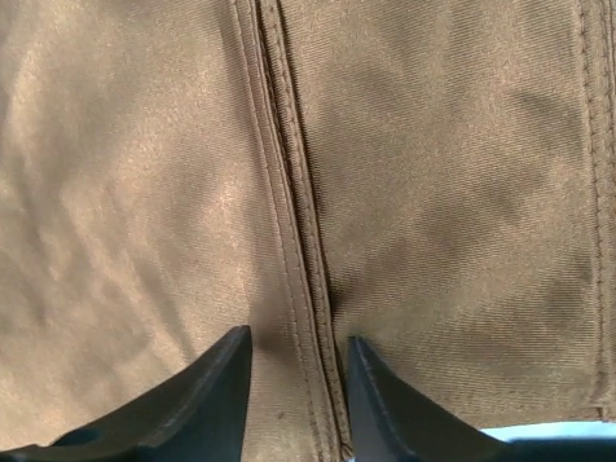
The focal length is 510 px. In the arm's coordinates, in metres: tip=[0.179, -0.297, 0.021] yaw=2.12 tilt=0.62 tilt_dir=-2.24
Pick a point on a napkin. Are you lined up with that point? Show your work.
Napkin: at (93, 163)
Spot straight below the gripper: (297, 345)
Offset right in the image ≈ -0.062 m
Offset up in the image ≈ 0.053 m
Image right, in the arm's axes = (cos(yaw), sin(yaw)) = (cos(2.12), sin(2.12)) = (-0.522, 0.853)
Image up, in the arm's axes = (-sin(yaw), cos(yaw)) = (-0.853, -0.522)
Move = offset right · image right + offset up · image up = -0.062 · (-0.522, 0.853) + 0.053 · (-0.853, -0.522) = (-0.013, -0.081) m
Goal = tip + move = (0.179, -0.297) + (-0.013, -0.081) = (0.166, -0.378) m
Distance to move = √((-0.013)² + (-0.081)²) = 0.082 m
Lined up (within 0.02 m)? 0.082 ≥ 0.02, so no
